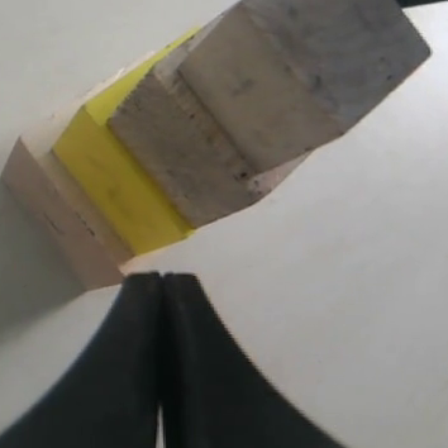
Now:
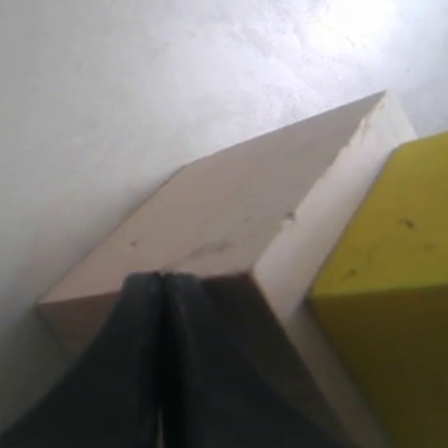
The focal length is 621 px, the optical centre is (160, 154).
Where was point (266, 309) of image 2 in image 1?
[29, 153]
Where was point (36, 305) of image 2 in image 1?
[1, 176]
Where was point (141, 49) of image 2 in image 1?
[79, 38]
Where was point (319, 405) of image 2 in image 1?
[61, 196]
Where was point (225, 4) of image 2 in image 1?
[152, 0]
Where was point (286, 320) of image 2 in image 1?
[38, 157]
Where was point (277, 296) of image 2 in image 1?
[34, 147]
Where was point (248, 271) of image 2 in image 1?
[20, 137]
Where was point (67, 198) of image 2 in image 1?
[23, 125]
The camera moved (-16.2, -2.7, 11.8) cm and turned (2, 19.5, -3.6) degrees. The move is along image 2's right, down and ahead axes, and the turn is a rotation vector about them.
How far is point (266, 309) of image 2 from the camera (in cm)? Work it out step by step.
Same point in image 1: (29, 153)
Lens distortion: small
Corrected for the turn = (29, 153) rotated by (-2, -19.5, 3.6) degrees = (-220, 160)
Shift in x = -220 - 266 = -486 px
Pixels from centre = -220 - 160 = -380 px
Depth = (focal length · move right - pixels from centre · move ahead) / shift = (621 · (-16.2) - (-380) · 11.8) / (-486) = (-10060.2 - (-4484)) / (-486) = -5576.2 / (-486) = 11.5 cm
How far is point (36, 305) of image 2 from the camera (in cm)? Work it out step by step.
Same point in image 1: (1, 176)
Lens distortion: small
Corrected for the turn = (1, 176) rotated by (-2, -19.5, 3.6) degrees = (-259, 184)
Shift in x = -259 - 36 = -295 px
Pixels from centre = -259 - 160 = -419 px
Depth = (focal length · move right - pixels from centre · move ahead) / shift = (621 · (-16.2) - (-419) · 11.8) / (-295) = (-10060.2 - (-4944.2)) / (-295) = -5116 / (-295) = 17.3 cm
